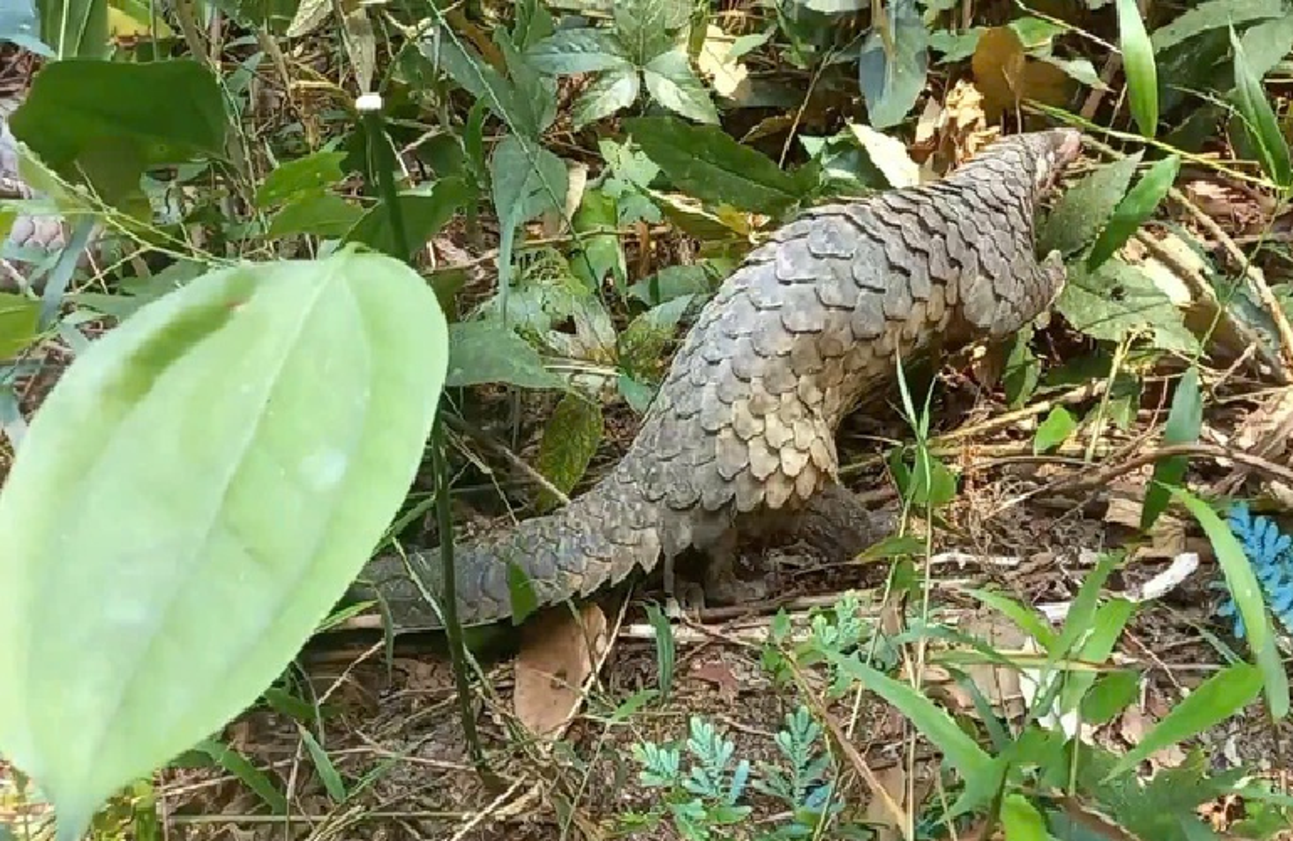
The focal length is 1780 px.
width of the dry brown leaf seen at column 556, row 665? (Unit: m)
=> 0.06 m.
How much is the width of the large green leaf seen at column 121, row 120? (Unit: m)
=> 0.11 m.
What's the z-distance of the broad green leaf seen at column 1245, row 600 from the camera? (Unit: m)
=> 1.27 m.
